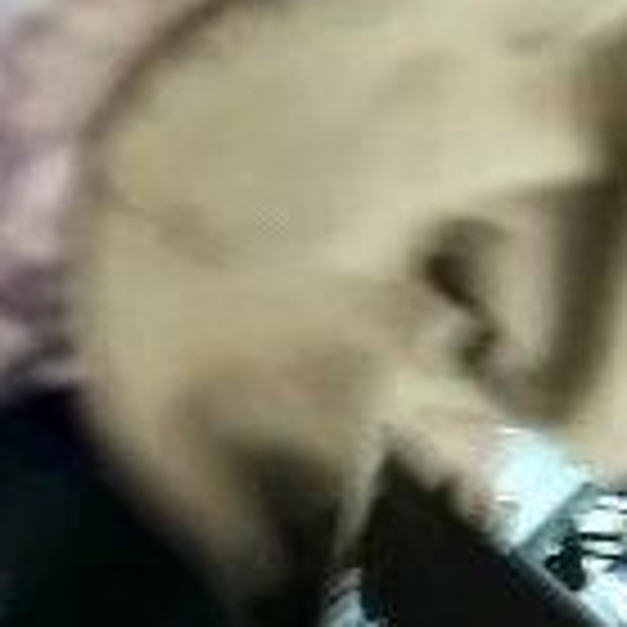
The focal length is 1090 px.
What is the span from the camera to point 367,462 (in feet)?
0.51

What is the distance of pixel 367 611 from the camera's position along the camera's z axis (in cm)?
15.0

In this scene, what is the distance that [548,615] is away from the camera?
0.12 m

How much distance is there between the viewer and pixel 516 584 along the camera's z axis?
0.12 metres

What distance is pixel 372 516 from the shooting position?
0.15 meters

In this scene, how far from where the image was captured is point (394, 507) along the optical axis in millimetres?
142

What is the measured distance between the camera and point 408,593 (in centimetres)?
13.3

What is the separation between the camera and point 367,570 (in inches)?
5.86

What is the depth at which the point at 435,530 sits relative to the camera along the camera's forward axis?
0.14 m
